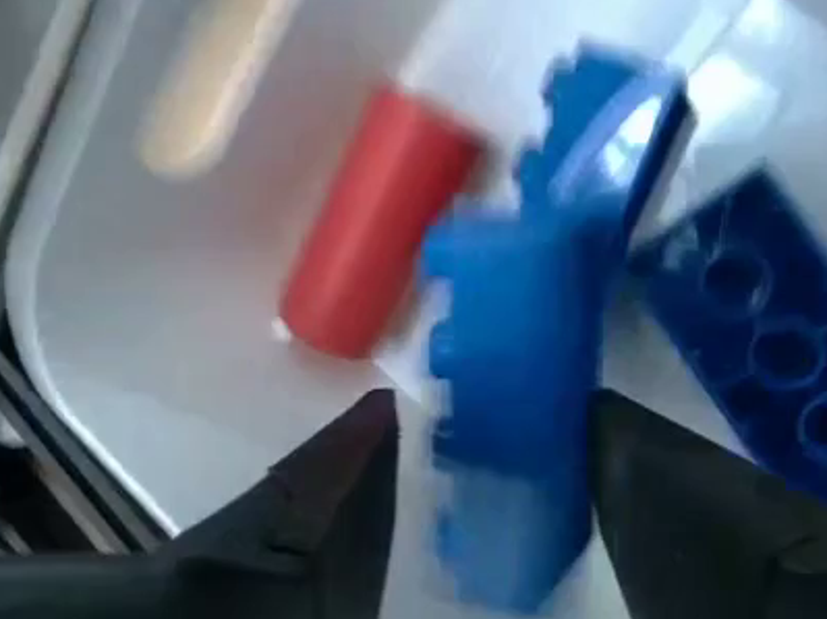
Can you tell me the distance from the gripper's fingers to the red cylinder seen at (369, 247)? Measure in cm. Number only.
5.4
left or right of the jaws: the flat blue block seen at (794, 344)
right
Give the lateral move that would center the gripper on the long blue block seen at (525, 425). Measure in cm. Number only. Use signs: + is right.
0.6
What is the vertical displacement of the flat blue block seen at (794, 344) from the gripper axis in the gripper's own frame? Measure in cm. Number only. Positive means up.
1.0
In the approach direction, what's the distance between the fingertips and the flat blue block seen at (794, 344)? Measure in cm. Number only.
1.0
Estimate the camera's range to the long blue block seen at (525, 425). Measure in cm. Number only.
10.7
